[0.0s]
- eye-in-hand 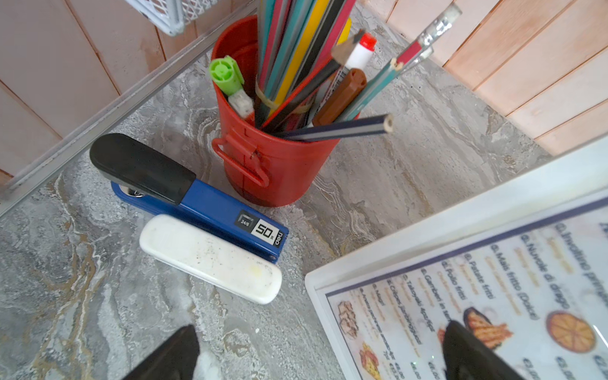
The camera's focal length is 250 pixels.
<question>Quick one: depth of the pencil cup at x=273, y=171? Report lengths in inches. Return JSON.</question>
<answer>{"result_in": 7.0}</answer>
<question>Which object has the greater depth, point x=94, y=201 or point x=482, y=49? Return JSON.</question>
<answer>{"result": "point x=482, y=49"}</answer>
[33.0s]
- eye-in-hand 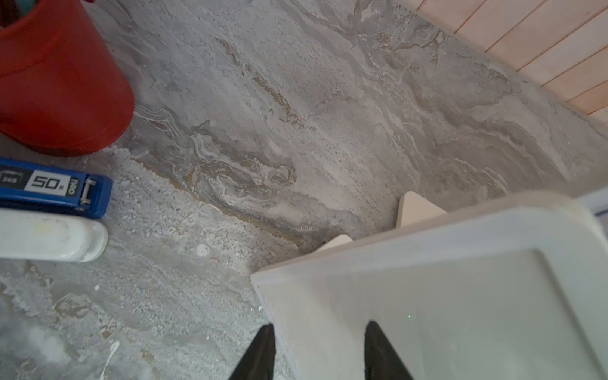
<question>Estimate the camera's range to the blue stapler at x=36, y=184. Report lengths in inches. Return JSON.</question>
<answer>{"result_in": 6.8}</answer>
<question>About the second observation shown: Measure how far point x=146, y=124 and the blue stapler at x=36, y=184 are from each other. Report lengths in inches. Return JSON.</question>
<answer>{"result_in": 3.4}</answer>
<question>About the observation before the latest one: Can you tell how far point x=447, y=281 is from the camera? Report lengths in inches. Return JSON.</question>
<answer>{"result_in": 5.2}</answer>
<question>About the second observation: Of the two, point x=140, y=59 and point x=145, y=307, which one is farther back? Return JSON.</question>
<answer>{"result": "point x=140, y=59"}</answer>
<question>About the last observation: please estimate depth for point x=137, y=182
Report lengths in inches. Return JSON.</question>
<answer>{"result_in": 8.8}</answer>
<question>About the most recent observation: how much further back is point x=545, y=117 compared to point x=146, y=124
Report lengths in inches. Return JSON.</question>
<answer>{"result_in": 6.4}</answer>
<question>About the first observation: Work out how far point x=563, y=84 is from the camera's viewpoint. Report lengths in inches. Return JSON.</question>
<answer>{"result_in": 13.1}</answer>
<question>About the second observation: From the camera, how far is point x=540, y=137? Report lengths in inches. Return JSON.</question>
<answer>{"result_in": 15.0}</answer>
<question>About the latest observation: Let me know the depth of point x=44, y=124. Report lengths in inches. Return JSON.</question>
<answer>{"result_in": 6.7}</answer>
